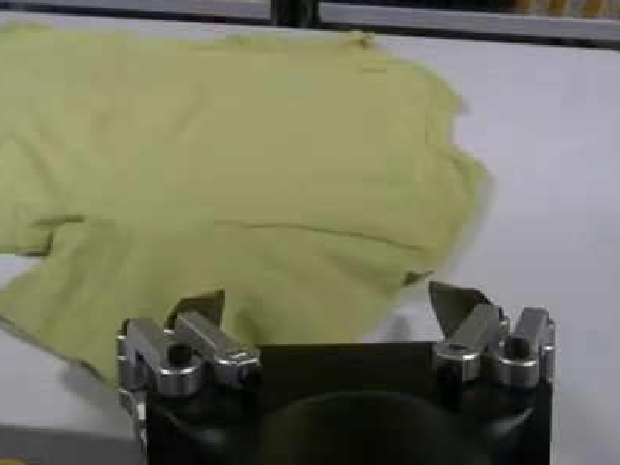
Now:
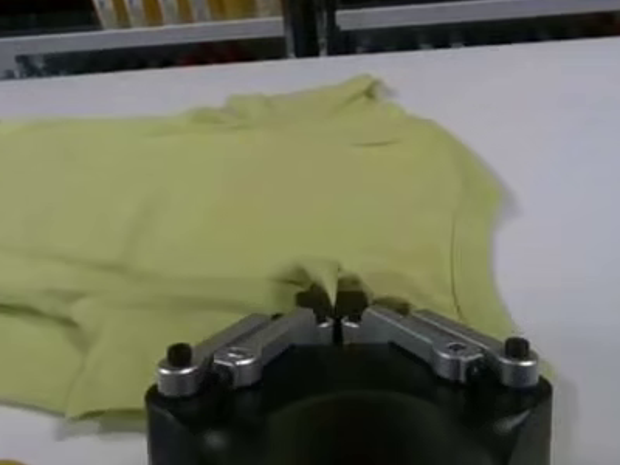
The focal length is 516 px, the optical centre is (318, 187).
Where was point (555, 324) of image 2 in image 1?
[466, 218]
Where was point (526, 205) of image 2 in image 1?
[459, 148]
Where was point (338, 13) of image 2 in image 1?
[321, 4]
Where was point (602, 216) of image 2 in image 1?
[515, 160]
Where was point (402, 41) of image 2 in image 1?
hidden
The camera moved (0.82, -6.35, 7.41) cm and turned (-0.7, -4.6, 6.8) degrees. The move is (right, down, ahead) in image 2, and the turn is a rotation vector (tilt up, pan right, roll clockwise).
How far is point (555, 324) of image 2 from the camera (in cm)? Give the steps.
Same point in image 1: (466, 218)
Lens distortion: small
Corrected for the turn = (466, 218) rotated by (0.7, 4.6, -6.8) degrees = (514, 192)
Shift in y = 192 - 324 = -132 px
Pixels from centre = 192 - 187 = 5 px
Depth = (focal length · move down - pixels from centre · move ahead) / shift = (516 · (-6.35) - 5 · 7.41) / (-132) = (-3276.6 - 37.05) / (-132) = -3313.65 / (-132) = 25.1 cm
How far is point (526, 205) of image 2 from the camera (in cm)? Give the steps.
Same point in image 1: (459, 148)
Lens distortion: small
Corrected for the turn = (459, 148) rotated by (0.7, 4.6, -6.8) degrees = (499, 121)
Shift in y = 121 - 205 = -84 px
Pixels from centre = 121 - 187 = -66 px
Depth = (focal length · move down - pixels from centre · move ahead) / shift = (516 · (-6.35) - (-66) · 7.41) / (-84) = (-3276.6 - (-489.06)) / (-84) = -2787.54 / (-84) = 33.2 cm
